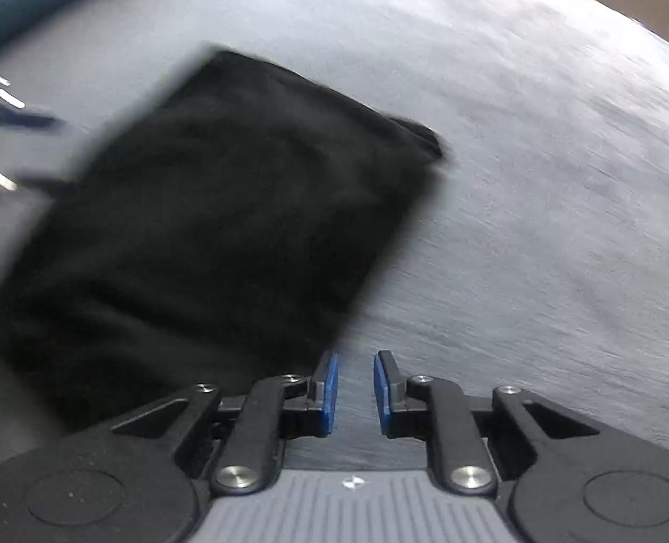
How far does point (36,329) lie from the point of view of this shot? 17.5 cm
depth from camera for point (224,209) 19.4 cm
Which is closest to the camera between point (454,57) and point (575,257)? point (575,257)
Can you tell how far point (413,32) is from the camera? 31.8 cm
